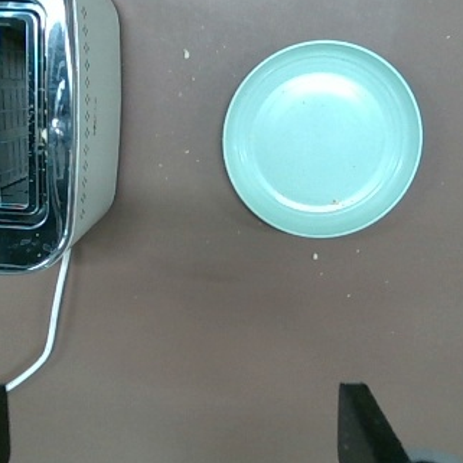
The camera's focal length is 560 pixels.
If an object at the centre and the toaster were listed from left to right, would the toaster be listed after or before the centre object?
Before.
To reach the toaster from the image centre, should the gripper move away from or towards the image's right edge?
Away from.
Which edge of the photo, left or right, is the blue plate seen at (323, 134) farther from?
Left.
